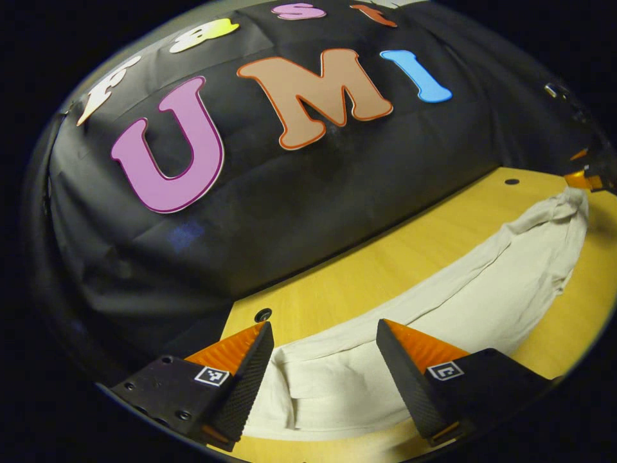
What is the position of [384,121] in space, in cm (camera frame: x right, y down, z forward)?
(18.7, -32.1, 42.7)

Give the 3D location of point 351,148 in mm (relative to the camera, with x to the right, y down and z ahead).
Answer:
(96, -221, 435)

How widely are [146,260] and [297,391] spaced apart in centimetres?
48.8

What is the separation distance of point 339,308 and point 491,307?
263mm

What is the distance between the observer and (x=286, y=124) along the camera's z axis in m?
0.385

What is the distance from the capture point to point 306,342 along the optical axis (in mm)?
298

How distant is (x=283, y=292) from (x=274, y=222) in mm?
201

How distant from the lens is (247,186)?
0.417 metres

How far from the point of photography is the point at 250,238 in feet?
1.530

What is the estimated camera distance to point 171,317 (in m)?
0.471

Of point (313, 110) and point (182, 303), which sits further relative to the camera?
point (182, 303)

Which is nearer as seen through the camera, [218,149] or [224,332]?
[218,149]

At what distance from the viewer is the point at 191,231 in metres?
0.425

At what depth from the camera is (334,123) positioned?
40.8cm

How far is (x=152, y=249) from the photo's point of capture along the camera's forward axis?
16.13 inches

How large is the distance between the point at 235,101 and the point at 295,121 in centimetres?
14.9

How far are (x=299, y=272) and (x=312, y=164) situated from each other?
31.4 cm

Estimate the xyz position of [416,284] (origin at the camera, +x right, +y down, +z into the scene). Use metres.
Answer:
(0.186, 0.104, 0.311)

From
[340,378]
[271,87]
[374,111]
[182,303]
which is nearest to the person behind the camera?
[340,378]

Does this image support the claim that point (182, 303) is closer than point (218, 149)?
No

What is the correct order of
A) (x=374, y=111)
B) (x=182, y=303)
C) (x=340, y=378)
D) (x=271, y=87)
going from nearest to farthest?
(x=340, y=378)
(x=271, y=87)
(x=374, y=111)
(x=182, y=303)

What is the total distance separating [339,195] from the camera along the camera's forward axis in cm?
46.9

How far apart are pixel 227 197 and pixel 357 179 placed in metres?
0.298
